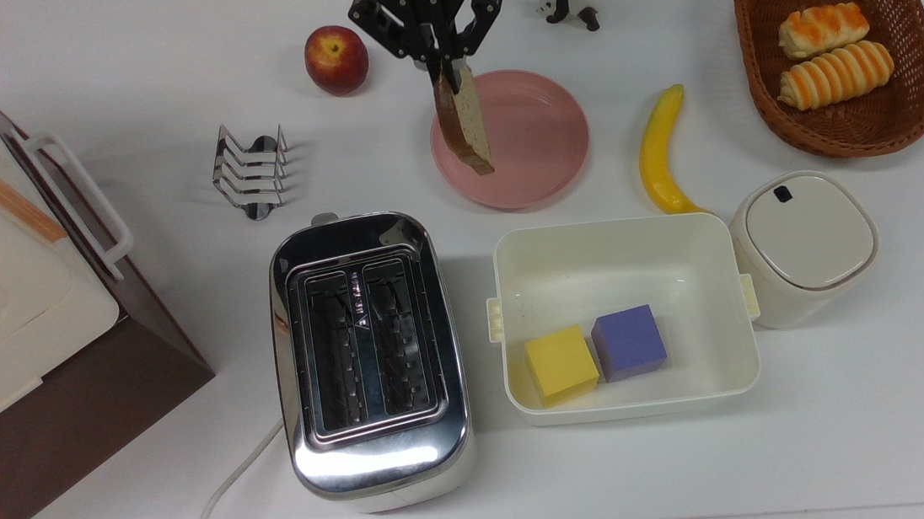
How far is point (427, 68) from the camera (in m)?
0.67
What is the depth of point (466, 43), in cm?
63.5
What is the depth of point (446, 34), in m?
0.62
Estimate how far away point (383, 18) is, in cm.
63.8
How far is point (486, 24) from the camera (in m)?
0.62
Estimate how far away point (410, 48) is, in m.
0.65
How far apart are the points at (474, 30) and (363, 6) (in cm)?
9.4
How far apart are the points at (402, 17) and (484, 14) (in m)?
0.07
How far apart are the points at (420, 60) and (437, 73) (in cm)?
2.3
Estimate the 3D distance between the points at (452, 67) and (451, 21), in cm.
4.4
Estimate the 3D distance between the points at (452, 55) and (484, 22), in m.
0.05
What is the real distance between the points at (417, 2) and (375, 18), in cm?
4.1
